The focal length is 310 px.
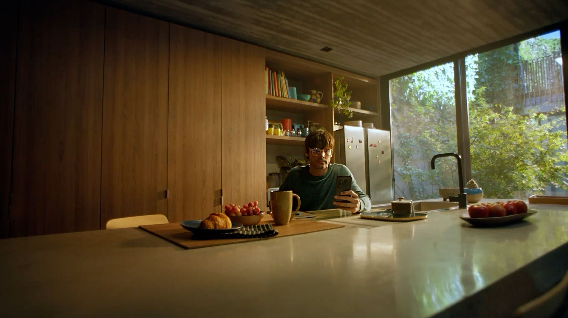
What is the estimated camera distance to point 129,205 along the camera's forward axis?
2471 mm

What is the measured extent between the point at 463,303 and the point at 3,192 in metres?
2.62

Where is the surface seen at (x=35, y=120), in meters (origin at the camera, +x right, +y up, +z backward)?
(-1.71, 0.26, -2.14)

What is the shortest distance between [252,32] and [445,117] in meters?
2.61

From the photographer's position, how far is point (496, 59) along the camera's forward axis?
3.51 meters

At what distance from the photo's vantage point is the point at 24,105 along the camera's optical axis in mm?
2105

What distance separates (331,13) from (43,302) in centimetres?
286

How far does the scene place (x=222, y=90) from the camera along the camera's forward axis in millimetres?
3029

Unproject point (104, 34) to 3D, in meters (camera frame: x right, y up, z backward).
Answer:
(-1.40, 0.97, -2.42)

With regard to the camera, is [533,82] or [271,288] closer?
[271,288]

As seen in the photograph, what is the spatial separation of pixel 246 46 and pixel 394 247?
9.50 ft

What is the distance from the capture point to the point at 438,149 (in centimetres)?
399

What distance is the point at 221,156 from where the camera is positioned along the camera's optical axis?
9.73 feet

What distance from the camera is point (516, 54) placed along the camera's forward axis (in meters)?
3.38

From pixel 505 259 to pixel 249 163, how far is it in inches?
105

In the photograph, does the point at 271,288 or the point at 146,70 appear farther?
the point at 146,70

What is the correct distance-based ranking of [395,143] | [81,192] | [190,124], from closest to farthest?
[81,192] < [190,124] < [395,143]

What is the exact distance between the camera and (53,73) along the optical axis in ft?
7.27

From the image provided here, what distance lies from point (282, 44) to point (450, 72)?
7.06 feet

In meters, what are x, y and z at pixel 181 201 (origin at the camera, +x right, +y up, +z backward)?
(-0.90, -0.37, -2.72)

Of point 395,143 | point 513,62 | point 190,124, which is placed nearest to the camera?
point 190,124

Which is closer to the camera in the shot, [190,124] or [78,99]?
[78,99]

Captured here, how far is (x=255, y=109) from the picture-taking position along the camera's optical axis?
3.27m
